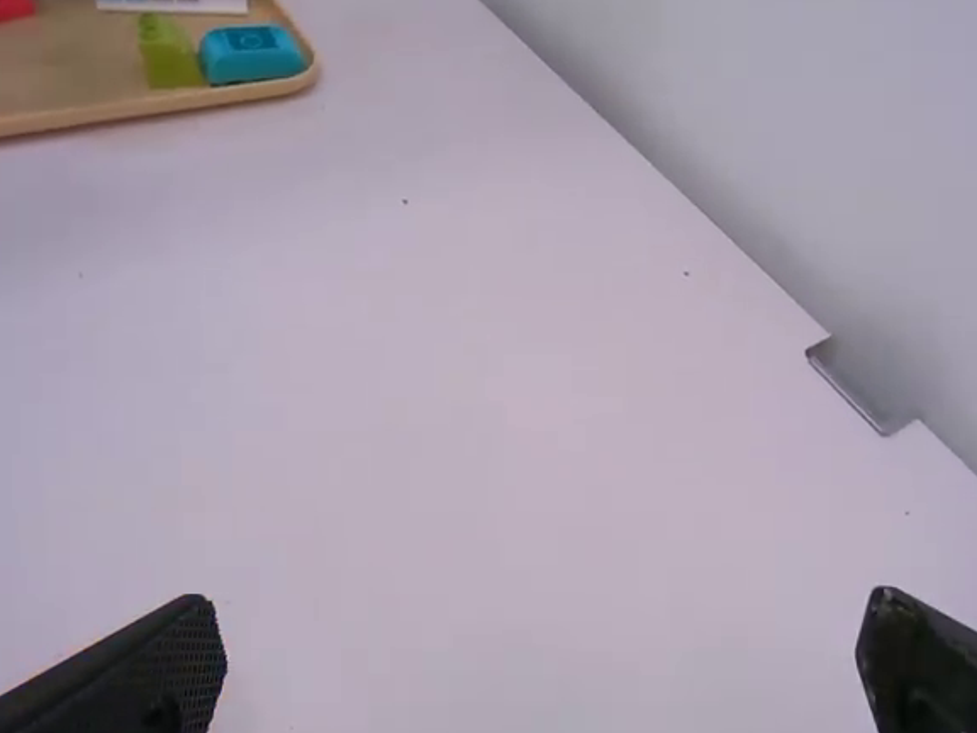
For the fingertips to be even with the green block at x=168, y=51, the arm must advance 38.0cm.
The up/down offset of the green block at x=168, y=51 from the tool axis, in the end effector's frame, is 8.0cm up.
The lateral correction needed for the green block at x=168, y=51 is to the left.
